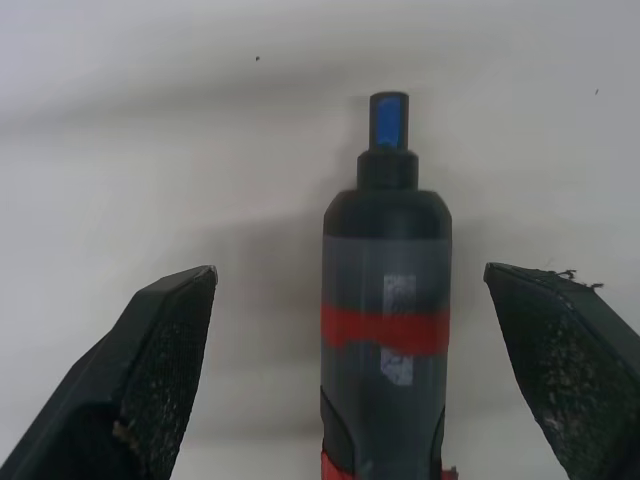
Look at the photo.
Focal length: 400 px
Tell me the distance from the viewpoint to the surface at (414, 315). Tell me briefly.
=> Maybe 9.7 cm.
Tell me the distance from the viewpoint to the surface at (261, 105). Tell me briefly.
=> Maybe 11.8 cm.
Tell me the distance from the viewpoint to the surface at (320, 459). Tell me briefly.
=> Maybe 10.2 cm.
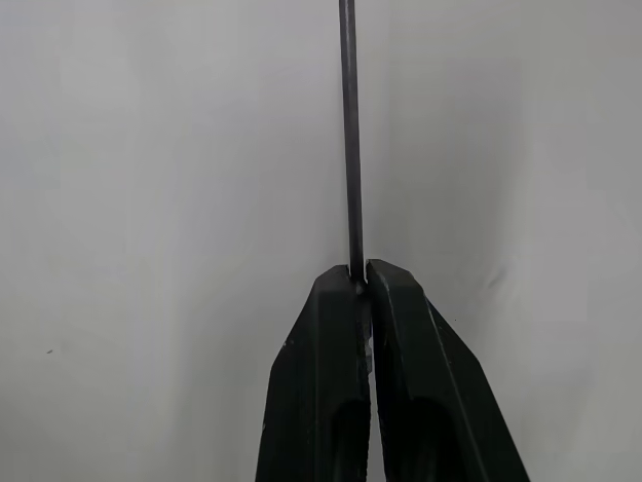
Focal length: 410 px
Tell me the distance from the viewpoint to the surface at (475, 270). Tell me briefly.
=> Maybe 12.2 cm.
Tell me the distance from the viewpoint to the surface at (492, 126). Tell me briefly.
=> Maybe 11.2 cm.
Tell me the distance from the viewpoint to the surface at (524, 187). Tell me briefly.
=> Maybe 11.8 cm.
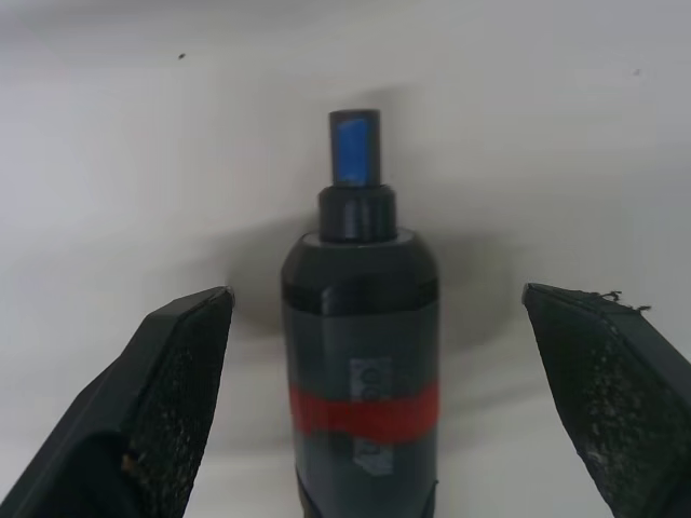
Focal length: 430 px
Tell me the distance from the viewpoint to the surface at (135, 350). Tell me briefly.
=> Maybe 6.7 cm.
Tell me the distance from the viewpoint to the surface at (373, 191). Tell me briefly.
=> Maybe 8.6 cm.
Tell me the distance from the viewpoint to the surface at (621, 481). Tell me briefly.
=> Maybe 6.8 cm.
